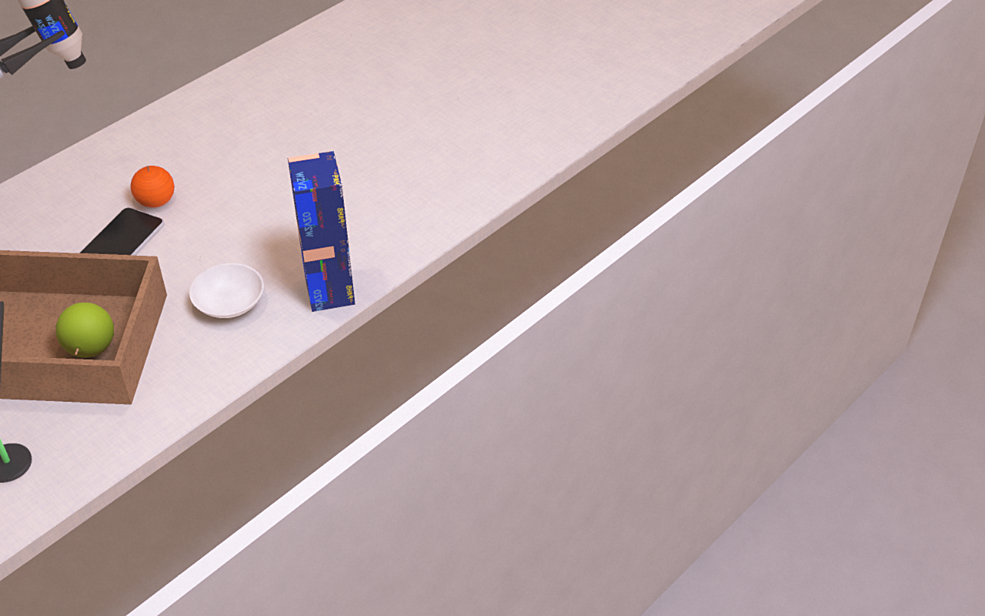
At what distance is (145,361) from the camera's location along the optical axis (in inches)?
68.25

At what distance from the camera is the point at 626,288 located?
5.137 feet

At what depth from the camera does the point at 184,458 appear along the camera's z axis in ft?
8.35

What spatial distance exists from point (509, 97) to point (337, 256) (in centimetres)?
54.3

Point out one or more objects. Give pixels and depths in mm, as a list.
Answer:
- box (322, 229): 1697 mm
- bowl (226, 290): 1823 mm

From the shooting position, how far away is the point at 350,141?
206.0 cm

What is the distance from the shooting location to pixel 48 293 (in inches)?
71.67

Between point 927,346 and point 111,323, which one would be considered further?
point 927,346

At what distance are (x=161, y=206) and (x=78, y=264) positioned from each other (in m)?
0.21

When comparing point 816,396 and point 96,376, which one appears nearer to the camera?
point 96,376

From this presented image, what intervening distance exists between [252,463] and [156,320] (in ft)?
2.66

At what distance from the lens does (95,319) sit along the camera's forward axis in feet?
5.56

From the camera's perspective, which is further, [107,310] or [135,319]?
[107,310]

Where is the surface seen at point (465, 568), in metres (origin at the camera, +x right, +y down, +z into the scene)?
(-0.033, 0.328, 1.638)

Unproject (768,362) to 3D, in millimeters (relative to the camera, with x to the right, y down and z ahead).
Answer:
(447, 88, 2106)

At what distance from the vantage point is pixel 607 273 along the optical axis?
4.944 feet

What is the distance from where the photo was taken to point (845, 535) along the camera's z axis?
2.42 metres

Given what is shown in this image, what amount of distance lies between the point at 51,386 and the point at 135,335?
0.12 m
